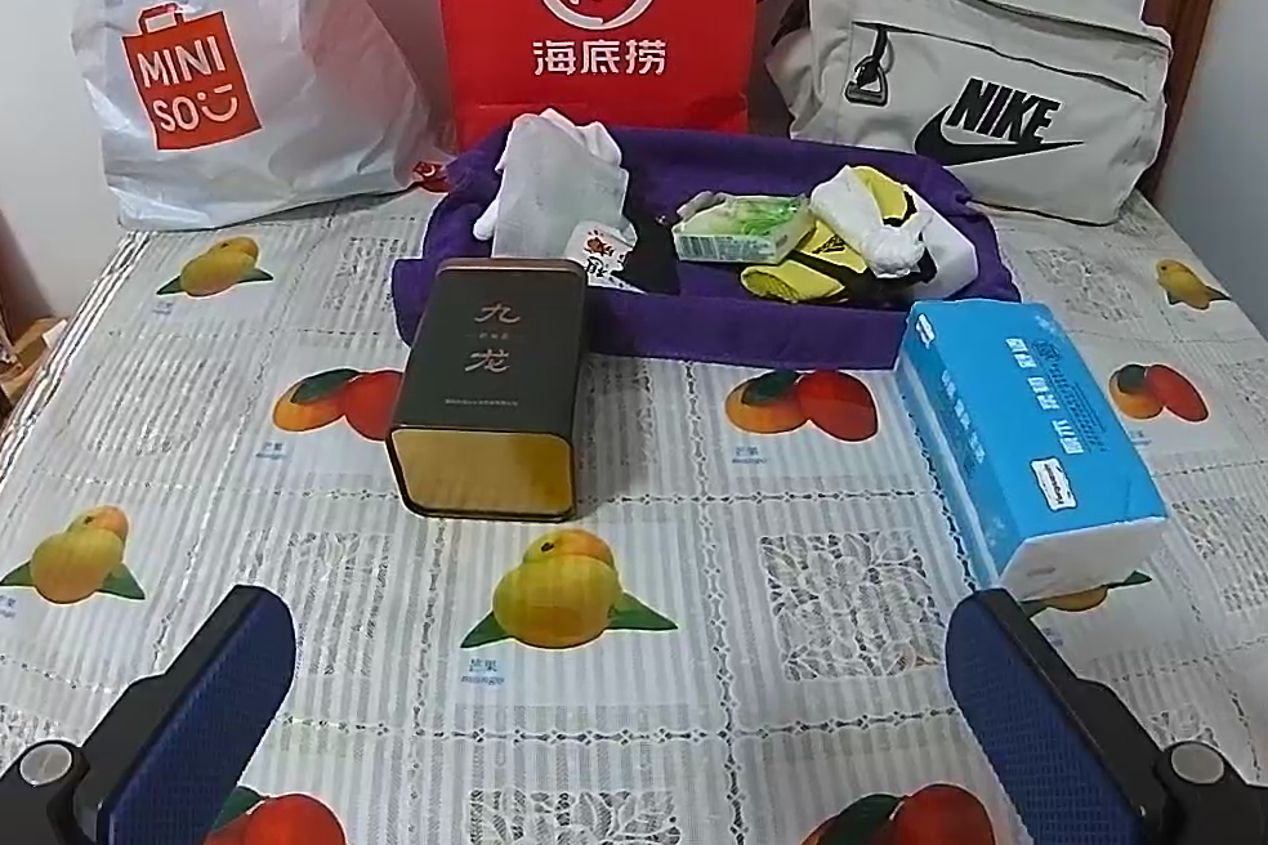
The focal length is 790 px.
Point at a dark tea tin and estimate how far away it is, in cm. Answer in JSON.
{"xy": [494, 407], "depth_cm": 32.8}
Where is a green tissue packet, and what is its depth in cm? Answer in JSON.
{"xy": [745, 229], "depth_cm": 46.2}
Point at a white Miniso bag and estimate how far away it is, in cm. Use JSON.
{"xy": [222, 17], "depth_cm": 40.9}
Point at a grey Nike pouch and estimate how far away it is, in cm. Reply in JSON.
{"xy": [976, 86], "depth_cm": 53.8}
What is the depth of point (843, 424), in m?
0.412
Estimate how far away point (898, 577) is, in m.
0.341
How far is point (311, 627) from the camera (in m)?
0.311
